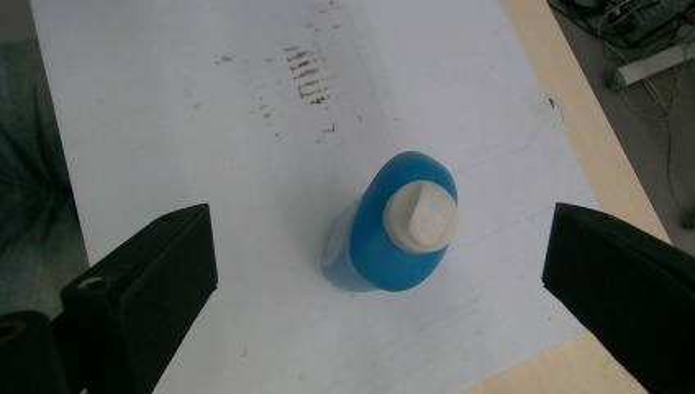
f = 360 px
(1) Could you estimate how far the bottle is from the camera, in cm?
Solution: It's about 16.1 cm away.
(2) width of the white cap, in cm?
Solution: Probably around 3.3 cm.
(3) depth of the white cap
Report lengths in cm.
Solution: I'd say 15.3 cm.
